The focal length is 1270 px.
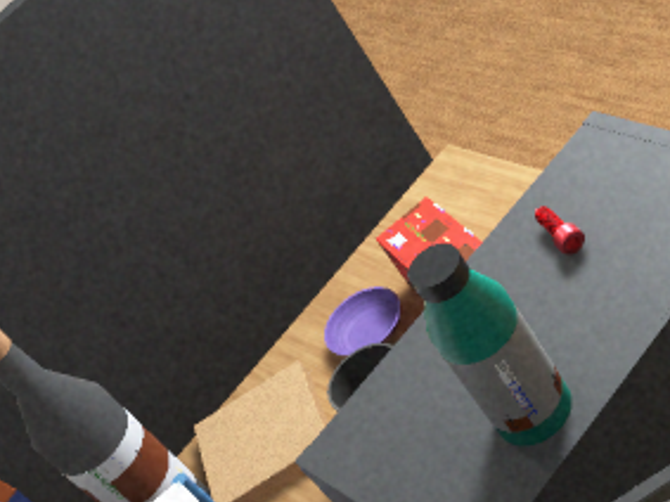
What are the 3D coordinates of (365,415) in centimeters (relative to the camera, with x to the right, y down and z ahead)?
(2.0, 10.3, 81.5)

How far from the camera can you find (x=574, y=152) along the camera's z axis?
0.88 m

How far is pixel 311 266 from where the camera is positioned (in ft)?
4.99

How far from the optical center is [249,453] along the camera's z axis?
129.0cm

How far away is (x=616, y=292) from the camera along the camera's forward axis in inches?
30.49

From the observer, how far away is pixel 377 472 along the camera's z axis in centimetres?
77.9

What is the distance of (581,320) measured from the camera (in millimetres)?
774

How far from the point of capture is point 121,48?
1302 millimetres

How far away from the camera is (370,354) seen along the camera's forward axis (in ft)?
3.93

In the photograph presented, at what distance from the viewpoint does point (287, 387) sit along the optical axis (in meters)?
1.33
